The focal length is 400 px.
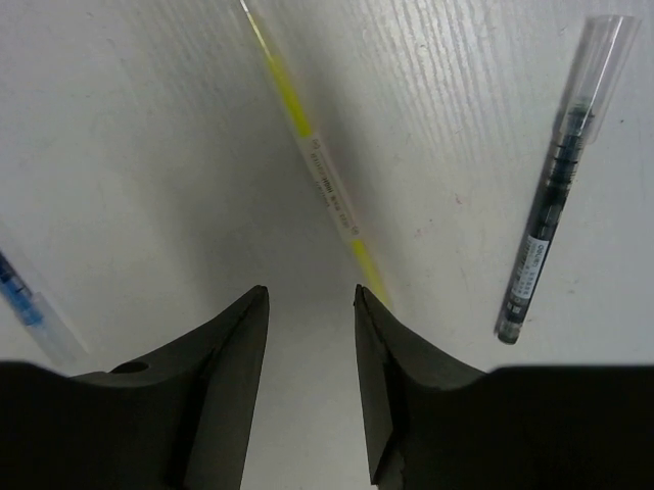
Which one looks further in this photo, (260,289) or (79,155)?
(79,155)

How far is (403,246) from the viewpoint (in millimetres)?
182

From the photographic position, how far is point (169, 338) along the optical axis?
0.213m

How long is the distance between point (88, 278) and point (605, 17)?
243 mm

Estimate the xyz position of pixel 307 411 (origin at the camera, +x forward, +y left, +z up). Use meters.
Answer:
(0.235, 0.012, -0.095)

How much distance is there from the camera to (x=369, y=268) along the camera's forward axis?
0.618 feet

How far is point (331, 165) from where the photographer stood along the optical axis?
166 millimetres

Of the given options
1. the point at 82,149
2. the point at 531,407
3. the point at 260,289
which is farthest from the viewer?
the point at 82,149

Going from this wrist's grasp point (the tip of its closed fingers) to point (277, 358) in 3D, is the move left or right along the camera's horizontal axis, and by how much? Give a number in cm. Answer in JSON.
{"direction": "left", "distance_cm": 2.1}

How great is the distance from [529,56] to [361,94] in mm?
63

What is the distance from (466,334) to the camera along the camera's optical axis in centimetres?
20.4

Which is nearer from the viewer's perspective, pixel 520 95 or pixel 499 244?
pixel 520 95

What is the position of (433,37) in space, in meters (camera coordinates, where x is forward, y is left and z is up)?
(0.143, -0.038, 0.077)

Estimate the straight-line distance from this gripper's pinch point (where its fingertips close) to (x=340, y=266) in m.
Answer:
0.042

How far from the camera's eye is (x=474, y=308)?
0.197 m

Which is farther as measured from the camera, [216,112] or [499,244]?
[499,244]

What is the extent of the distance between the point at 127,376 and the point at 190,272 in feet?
0.427

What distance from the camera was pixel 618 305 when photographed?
192 millimetres

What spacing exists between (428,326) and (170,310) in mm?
132

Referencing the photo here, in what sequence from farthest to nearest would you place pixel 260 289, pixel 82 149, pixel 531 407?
pixel 82 149
pixel 260 289
pixel 531 407

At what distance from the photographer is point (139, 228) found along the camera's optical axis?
0.183 m

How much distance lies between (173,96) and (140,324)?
119 millimetres

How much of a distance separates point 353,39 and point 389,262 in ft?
0.310

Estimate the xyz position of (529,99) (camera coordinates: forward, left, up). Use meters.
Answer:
(0.151, -0.077, 0.058)

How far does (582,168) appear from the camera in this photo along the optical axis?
0.163 m

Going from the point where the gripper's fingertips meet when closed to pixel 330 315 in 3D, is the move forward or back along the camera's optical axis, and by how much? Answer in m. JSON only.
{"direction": "forward", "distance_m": 0.052}

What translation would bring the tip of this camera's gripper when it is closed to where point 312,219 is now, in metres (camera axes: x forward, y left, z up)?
(0.029, 0.000, 0.030)
